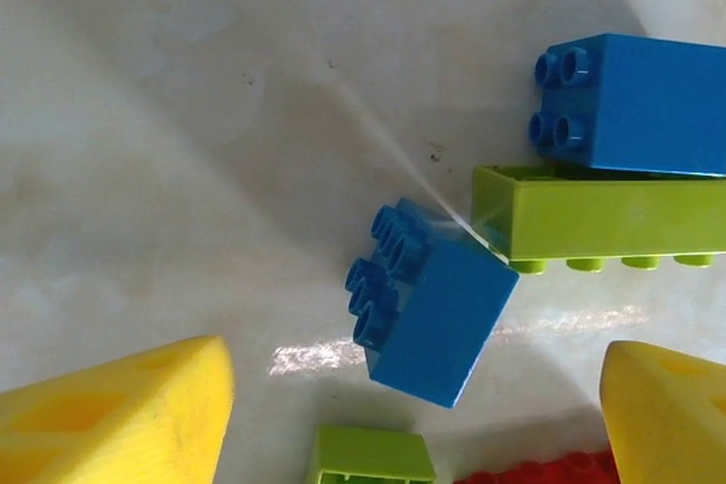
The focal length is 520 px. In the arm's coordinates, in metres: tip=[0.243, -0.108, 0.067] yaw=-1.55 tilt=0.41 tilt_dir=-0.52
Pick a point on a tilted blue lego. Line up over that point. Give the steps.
Tilted blue lego: at (428, 310)
Spot straight below the gripper: (406, 342)
Gap right in the image ≈ 0.005 m
Gap up in the image ≈ 0.007 m
Image right, in the arm's axes = (cos(yaw), sin(yaw)) = (cos(-1.55), sin(-1.55)) = (0.021, -1.000)
Image up, in the arm's axes = (-sin(yaw), cos(yaw)) = (1.000, 0.021)
Move = gap right × image right + gap up × image up = 0.005 × (0.021, -1.000) + 0.007 × (1.000, 0.021) = (0.007, -0.005) m
Goal = tip + move = (0.243, -0.108) + (0.007, -0.005) = (0.250, -0.113) m
Distance to move = √(0.007² + (-0.005)²) = 0.009 m
Lined up before the move (within 0.02 m)? 0.009 < 0.02, so yes
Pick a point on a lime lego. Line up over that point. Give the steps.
Lime lego: at (610, 214)
Spot straight below the gripper: (406, 342)
Gap right in the image ≈ 0.053 m
Gap up in the image ≈ 0.022 m
Image right, in the arm's axes = (cos(yaw), sin(yaw)) = (cos(-1.55), sin(-1.55)) = (0.021, -1.000)
Image up, in the arm's axes = (-sin(yaw), cos(yaw)) = (1.000, 0.021)
Move = gap right × image right + gap up × image up = 0.053 × (0.021, -1.000) + 0.022 × (1.000, 0.021) = (0.023, -0.053) m
Goal = tip + move = (0.243, -0.108) + (0.023, -0.053) = (0.266, -0.161) m
Distance to move = √(0.023² + (-0.053)²) = 0.058 m
Lined up before the move (within 0.02 m)? 0.058 ≥ 0.02, so no
